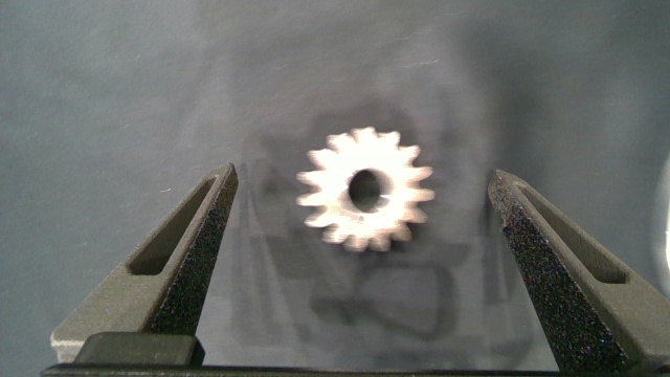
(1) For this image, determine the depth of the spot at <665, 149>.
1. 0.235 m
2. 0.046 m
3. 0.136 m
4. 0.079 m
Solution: 3
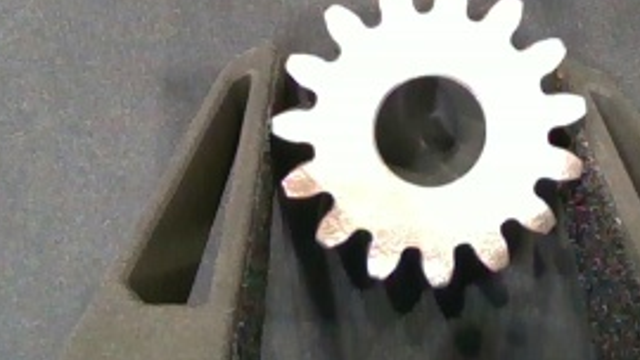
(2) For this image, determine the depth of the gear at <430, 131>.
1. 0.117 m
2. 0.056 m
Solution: 1
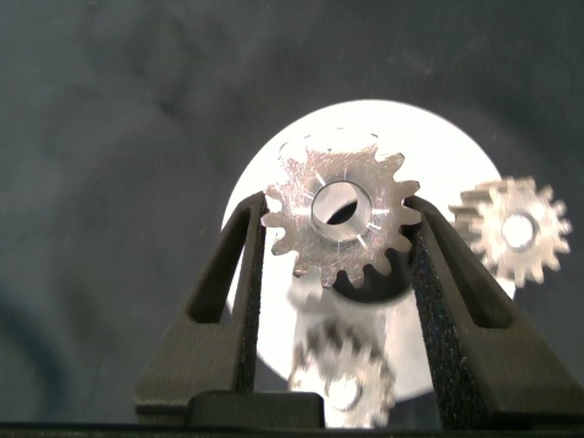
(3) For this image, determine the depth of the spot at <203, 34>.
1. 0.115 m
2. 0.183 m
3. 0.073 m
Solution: 2
